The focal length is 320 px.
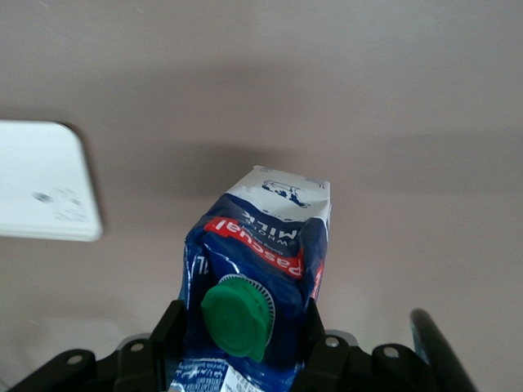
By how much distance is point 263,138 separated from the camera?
18.70 inches

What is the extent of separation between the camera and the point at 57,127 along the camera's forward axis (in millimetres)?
498

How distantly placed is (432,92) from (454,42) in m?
0.062

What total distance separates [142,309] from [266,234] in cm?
61.0

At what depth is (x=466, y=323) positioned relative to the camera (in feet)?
1.932

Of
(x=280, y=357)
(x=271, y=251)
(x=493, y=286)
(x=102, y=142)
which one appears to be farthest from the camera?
(x=493, y=286)

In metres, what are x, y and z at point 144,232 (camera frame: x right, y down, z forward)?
(-0.219, 0.064, 0.578)

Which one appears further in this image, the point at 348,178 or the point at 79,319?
the point at 79,319

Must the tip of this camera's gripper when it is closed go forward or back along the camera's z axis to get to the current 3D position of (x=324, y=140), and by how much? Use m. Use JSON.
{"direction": "forward", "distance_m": 0.302}

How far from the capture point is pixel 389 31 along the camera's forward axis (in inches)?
15.55

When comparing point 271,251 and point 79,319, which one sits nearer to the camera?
point 271,251

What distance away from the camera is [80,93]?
475 millimetres

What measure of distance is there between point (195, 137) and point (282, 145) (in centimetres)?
13.5

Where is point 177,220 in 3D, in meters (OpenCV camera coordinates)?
(-0.151, 0.040, 0.558)

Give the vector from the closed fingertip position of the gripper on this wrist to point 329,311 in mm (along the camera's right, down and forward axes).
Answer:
(139, 162, 449)

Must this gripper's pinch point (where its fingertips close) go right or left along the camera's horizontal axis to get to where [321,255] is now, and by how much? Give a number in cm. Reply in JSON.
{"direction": "right", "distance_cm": 4.3}

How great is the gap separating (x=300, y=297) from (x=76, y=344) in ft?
2.732

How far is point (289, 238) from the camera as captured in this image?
6.59 inches

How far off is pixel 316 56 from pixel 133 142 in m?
0.307

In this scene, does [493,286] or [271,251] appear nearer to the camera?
[271,251]

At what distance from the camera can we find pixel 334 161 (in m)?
0.478

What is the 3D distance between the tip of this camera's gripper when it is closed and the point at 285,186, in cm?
9.6

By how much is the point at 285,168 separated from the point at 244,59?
16.8 centimetres

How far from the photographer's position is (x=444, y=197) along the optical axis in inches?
19.05

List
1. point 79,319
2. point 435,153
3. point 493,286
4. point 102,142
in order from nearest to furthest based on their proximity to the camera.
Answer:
point 435,153
point 102,142
point 493,286
point 79,319

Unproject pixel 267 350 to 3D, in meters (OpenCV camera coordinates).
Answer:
(0.002, 0.063, 0.130)

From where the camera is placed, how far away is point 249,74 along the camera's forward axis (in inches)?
17.17
